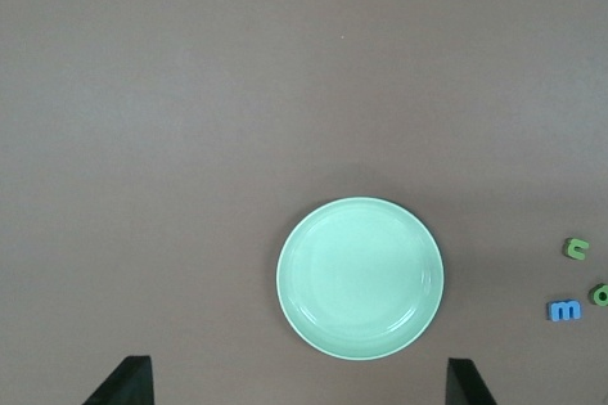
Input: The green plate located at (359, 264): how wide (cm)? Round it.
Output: 20 centimetres
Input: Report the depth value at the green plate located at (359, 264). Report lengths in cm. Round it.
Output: 62 centimetres
